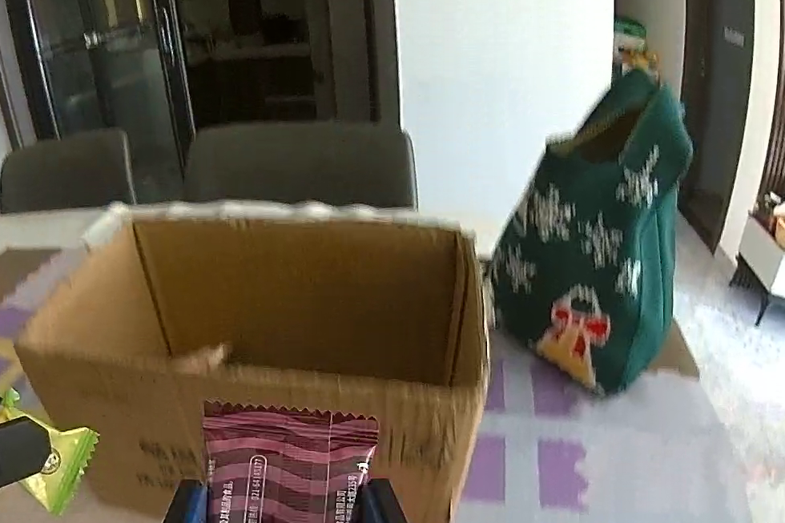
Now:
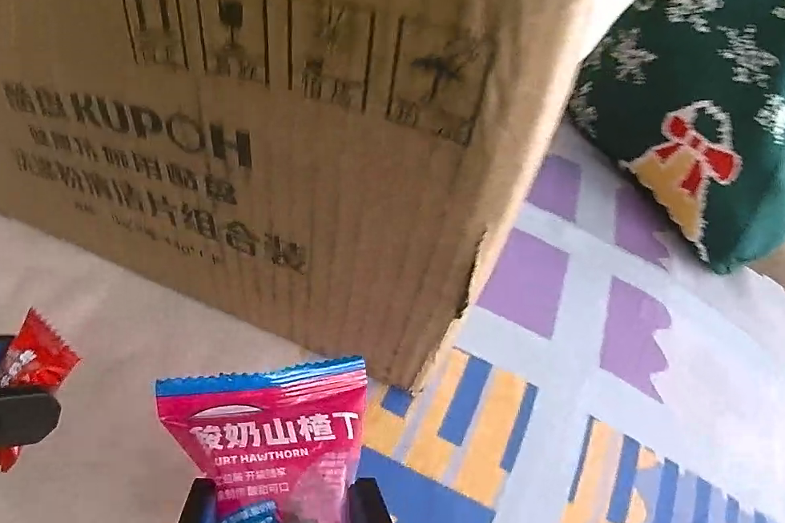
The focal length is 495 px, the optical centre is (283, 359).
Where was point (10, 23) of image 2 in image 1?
[154, 412]
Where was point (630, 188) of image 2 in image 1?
[539, 362]
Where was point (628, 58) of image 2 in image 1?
[517, 272]
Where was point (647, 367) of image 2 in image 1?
[574, 491]
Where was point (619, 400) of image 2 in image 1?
[559, 522]
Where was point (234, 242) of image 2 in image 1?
hidden
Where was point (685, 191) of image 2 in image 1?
[577, 356]
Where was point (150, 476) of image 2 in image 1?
out of view
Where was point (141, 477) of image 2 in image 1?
out of view
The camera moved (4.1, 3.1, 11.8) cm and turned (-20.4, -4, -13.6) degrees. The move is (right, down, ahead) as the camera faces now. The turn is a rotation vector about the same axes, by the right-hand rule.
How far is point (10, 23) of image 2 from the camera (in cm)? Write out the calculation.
Match in image 1: (154, 412)
Lens distortion: too large to triangulate
Depth ≈ 10.4 cm
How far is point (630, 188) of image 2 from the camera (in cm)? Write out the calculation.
Match in image 1: (539, 362)
Lens distortion: too large to triangulate
Depth ≈ 24.4 cm
